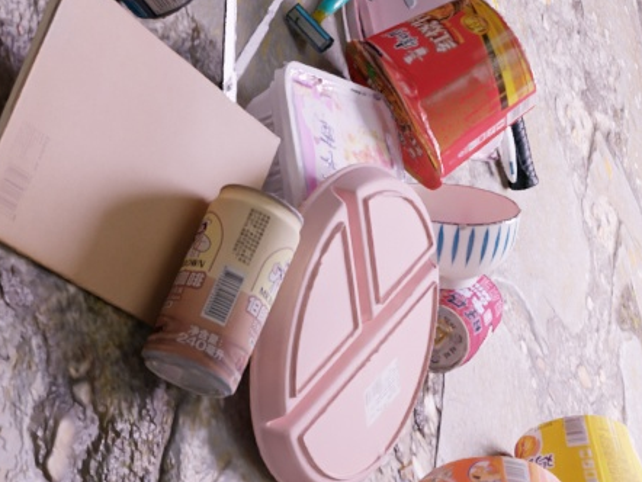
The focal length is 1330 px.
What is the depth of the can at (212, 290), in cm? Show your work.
Opposite edges: (267, 193), (181, 388)
True size ~ 12.5 cm
Size in pixels = sqrt((267 - 181)**2 + (388 - 193)**2) = 213 px
Distance = focal length * true size / size in pixels = 1330 * 12.5 / 213 = 78.1 cm
